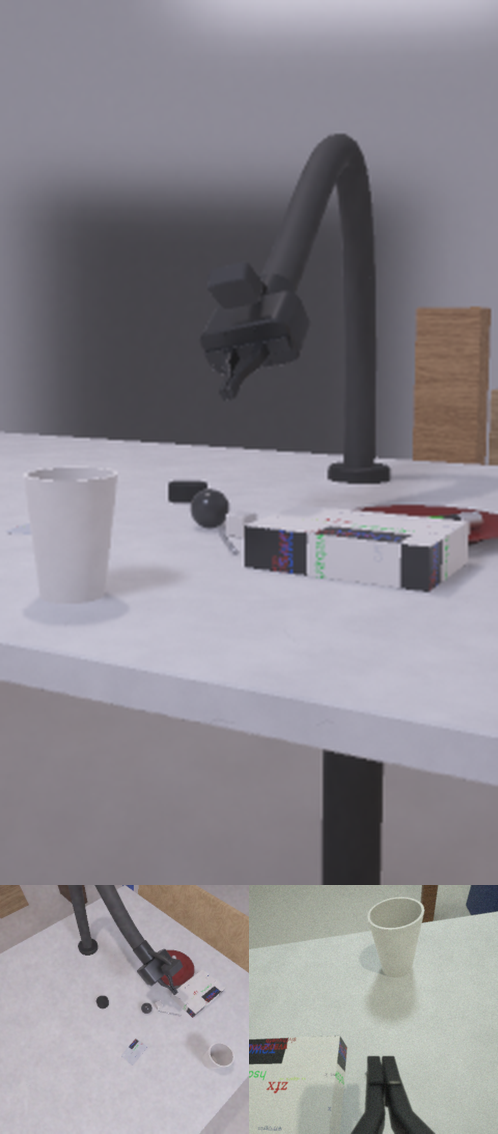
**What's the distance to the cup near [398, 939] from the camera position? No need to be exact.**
Approximately 10 inches.

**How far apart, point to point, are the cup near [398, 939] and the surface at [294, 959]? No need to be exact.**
Approximately 9 inches.

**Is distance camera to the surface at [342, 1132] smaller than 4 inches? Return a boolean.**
False

